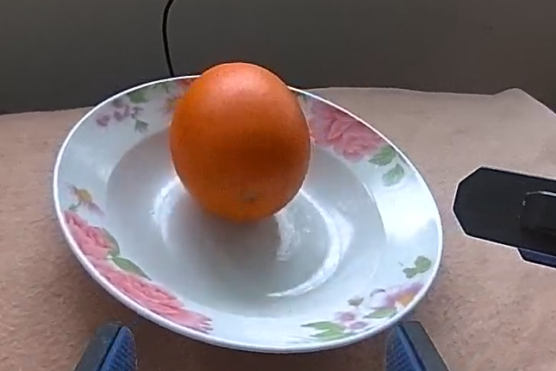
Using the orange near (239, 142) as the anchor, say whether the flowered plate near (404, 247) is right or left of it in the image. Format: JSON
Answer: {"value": "right"}
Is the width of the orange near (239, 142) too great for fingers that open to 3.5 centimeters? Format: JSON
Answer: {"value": true}
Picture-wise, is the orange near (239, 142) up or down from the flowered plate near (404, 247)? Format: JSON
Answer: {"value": "up"}
